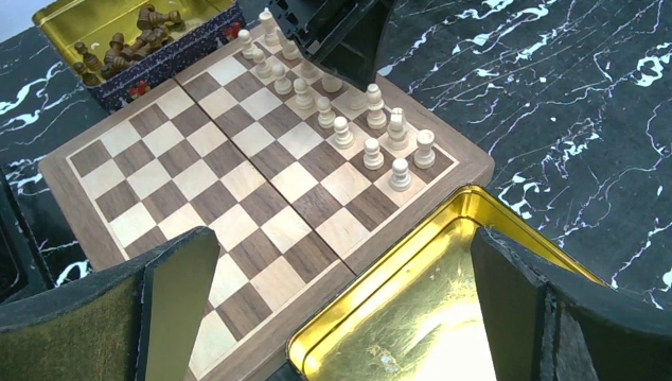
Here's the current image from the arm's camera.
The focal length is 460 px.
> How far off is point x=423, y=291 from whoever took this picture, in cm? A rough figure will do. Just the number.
33
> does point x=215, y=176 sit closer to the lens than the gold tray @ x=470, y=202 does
no
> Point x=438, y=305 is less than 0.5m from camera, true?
yes
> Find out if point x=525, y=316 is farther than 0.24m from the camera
no
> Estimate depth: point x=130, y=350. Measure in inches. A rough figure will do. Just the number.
4
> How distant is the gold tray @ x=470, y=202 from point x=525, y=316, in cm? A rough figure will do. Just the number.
23
